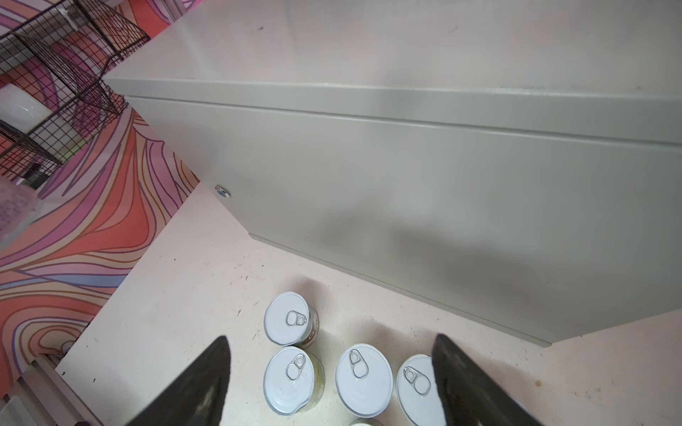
So how far away from us is pixel <311, 114> in this picture?
[A] 258mm
[B] 176mm
[C] 378mm
Answer: B
So how far away from us is pixel <358, 319> in this picture?
[A] 81mm
[B] 236mm
[C] 138mm
[D] 403mm
Answer: D
So how far away from us is pixel <515, 104> in this picture?
[A] 217mm
[B] 61mm
[C] 115mm
Answer: C
So how far away from us is pixel <134, 224> in this picture?
[A] 625mm
[B] 1101mm
Answer: A
